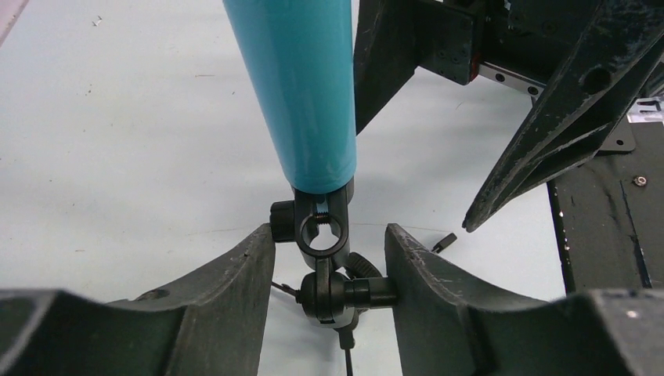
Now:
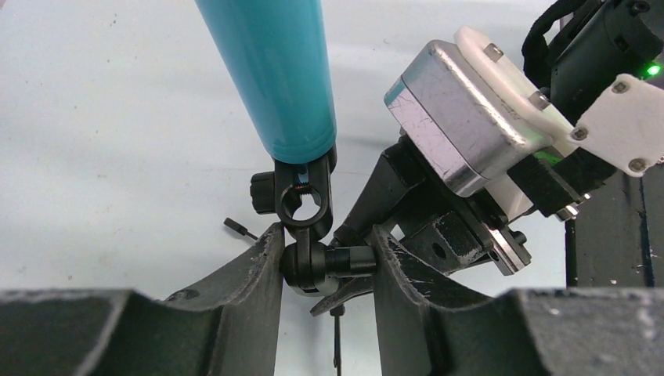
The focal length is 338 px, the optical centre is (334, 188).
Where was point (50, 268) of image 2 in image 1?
hidden
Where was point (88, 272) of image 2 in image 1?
hidden
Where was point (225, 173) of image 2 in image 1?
[209, 235]
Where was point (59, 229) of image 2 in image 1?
hidden
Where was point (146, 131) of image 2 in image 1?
[125, 199]
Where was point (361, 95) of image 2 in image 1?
hidden
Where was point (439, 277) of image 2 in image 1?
on the gripper
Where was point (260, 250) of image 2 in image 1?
on the gripper
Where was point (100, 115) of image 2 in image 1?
[77, 186]
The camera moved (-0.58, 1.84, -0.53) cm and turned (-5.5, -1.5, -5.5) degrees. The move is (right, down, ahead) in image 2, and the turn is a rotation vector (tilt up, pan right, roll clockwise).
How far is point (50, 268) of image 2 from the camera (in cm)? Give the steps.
In image 1: hidden, so can't triangulate
Estimated depth ≈ 32.4 cm
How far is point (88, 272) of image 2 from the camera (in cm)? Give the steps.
In image 1: hidden, so can't triangulate
Estimated depth ≈ 32.0 cm
